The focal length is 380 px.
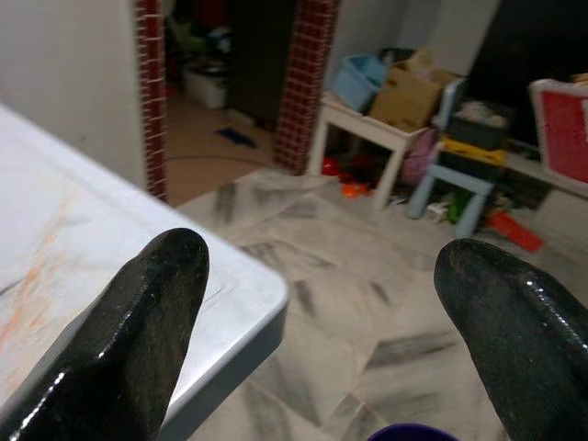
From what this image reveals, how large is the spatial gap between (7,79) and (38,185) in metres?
0.645

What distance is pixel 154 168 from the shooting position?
1092 millimetres

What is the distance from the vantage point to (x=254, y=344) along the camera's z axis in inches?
8.65

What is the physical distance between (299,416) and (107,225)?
2.732ft

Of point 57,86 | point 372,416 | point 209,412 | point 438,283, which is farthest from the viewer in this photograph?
point 372,416

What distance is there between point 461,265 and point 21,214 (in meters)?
0.297

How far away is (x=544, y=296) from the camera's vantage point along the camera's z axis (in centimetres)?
6.8

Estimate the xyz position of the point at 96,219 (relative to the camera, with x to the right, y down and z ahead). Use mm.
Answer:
(-151, -3, 276)

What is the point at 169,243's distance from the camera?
0.285ft

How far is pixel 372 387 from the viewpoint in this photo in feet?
3.410

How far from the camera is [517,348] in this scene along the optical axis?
0.069 meters

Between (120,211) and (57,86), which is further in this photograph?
(57,86)

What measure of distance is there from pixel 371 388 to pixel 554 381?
1080 millimetres

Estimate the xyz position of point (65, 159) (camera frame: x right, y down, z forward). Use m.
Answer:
(-0.217, -0.059, 0.343)

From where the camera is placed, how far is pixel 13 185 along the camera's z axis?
0.295 m

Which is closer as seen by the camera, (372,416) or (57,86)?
(57,86)

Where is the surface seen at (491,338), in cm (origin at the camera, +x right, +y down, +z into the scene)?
(4.0, 2.4, 7.7)

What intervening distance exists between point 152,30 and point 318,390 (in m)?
1.015

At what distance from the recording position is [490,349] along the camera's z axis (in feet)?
0.256

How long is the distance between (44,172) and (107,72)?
68.3cm

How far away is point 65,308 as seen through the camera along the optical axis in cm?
20.5

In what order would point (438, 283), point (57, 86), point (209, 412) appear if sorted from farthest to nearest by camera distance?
point (57, 86) > point (209, 412) > point (438, 283)

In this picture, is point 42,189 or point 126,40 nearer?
point 42,189
